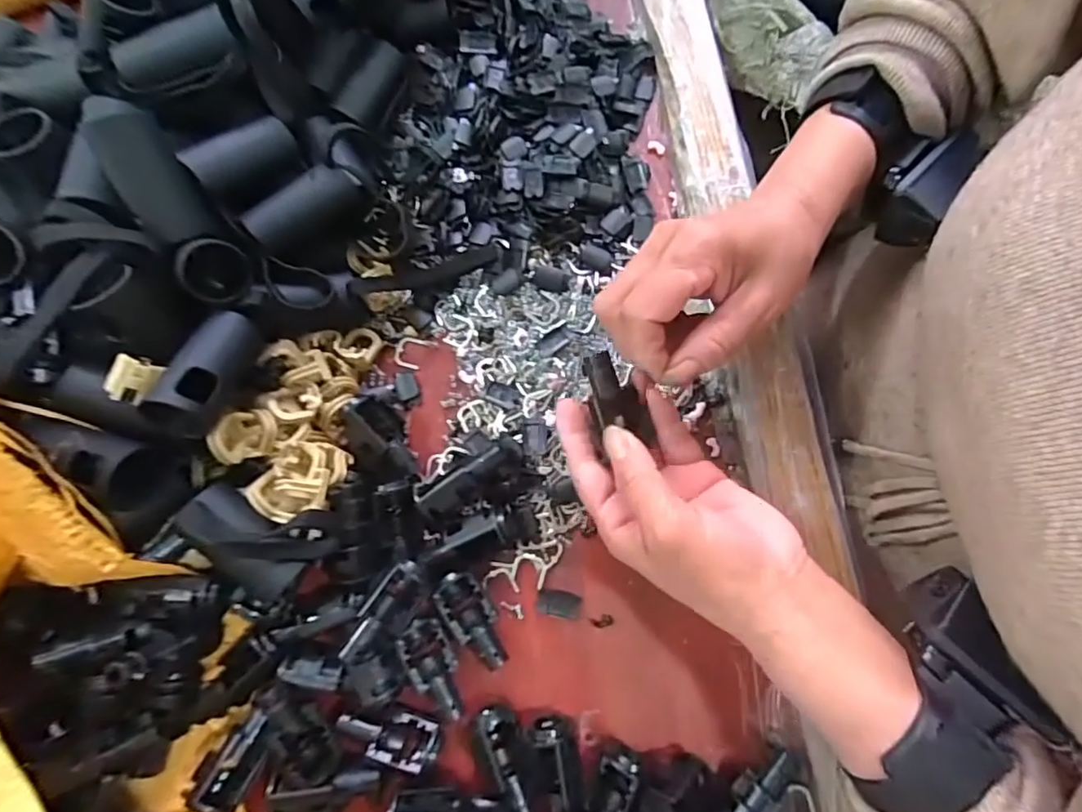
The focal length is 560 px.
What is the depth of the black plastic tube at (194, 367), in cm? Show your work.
Edge pixels: (249, 318), (162, 429)
Physical span ~ 7.1 cm
Span in pixels = sqrt((249 - 162)**2 + (429 - 318)**2) = 141 px
Depth = focal length * physical span / span in pixels = 560 * 7.1 / 141 = 28.2 cm
